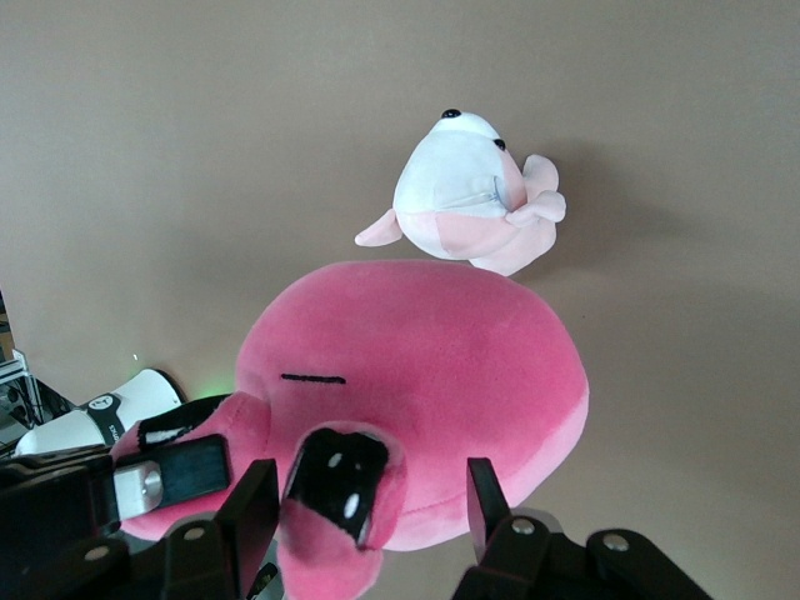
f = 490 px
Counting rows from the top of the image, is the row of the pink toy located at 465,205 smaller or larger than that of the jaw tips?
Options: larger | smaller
smaller
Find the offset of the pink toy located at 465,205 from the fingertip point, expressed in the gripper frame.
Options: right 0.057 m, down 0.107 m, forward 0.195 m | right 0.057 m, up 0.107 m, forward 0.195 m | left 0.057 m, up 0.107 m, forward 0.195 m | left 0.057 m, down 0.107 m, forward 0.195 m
right 0.057 m, up 0.107 m, forward 0.195 m
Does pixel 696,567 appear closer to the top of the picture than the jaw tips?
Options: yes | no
no
